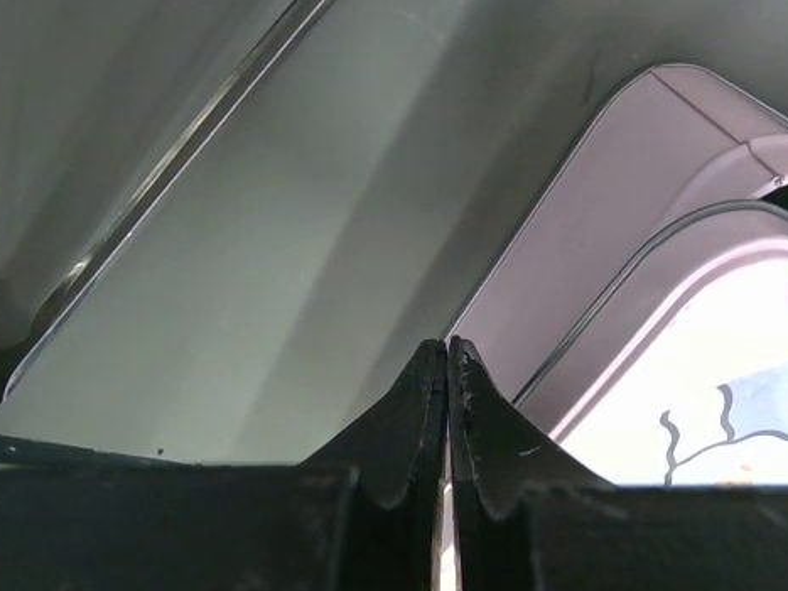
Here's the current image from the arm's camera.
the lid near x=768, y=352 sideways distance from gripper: 6.5 centimeters to the right
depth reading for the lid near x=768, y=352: 13.3 centimeters
